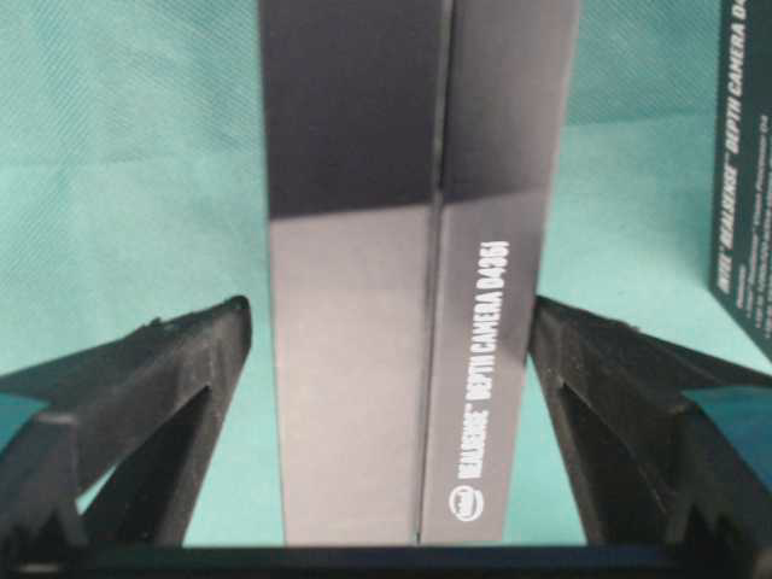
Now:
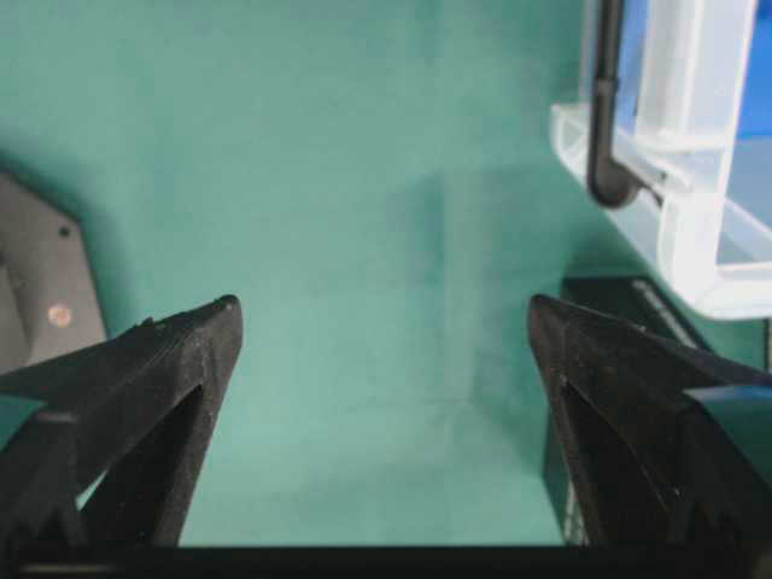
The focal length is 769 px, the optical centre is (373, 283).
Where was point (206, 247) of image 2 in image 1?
out of view
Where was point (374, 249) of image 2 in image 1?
out of view
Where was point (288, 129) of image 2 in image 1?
out of view
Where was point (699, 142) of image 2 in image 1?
out of view
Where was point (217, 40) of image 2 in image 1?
out of view
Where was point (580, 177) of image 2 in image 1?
out of view
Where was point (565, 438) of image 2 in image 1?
on the gripper
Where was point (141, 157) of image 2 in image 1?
out of view
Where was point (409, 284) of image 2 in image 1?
out of view
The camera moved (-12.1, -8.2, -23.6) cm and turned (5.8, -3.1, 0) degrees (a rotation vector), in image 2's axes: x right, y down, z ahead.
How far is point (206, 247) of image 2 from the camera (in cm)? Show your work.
In image 1: out of view, so can't triangulate
Depth by eye ≈ 40.2 cm
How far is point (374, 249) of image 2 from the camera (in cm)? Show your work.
In image 1: out of view, so can't triangulate
Depth by eye ≈ 41.0 cm
